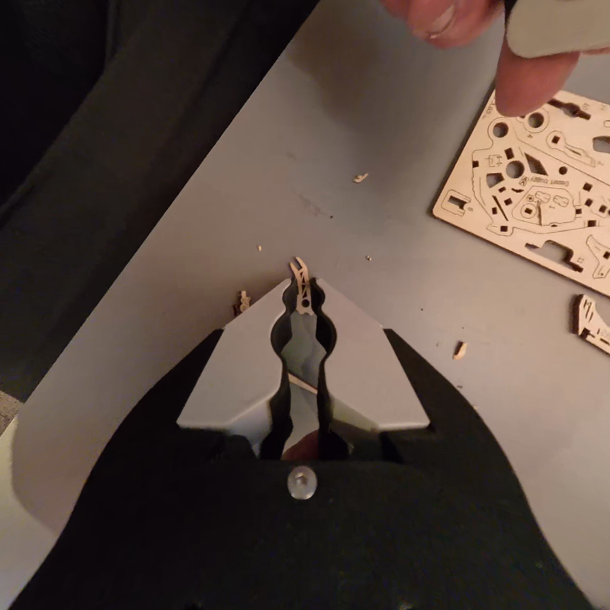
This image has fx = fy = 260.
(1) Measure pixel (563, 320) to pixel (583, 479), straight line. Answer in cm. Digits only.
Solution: 9.5
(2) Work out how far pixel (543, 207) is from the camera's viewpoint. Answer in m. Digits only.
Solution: 0.140
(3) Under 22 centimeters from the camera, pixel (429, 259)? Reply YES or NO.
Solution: YES
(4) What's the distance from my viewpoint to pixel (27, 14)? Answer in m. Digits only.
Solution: 0.120
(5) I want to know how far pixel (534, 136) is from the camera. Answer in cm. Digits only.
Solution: 13.9
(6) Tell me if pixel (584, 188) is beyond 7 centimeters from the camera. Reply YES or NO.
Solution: YES
